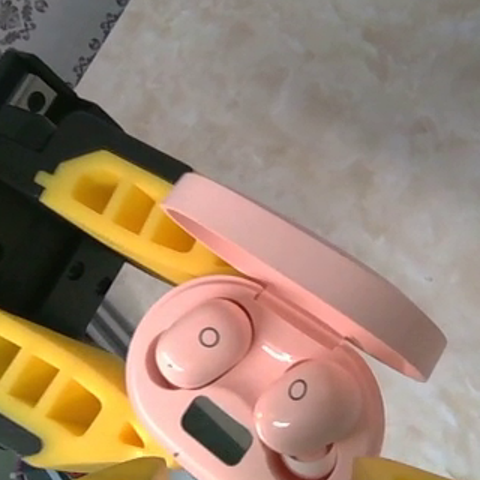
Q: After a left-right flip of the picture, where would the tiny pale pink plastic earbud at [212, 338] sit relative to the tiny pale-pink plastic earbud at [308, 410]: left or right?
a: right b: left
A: a
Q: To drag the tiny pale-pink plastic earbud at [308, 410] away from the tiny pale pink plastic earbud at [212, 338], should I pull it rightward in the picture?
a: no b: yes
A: b
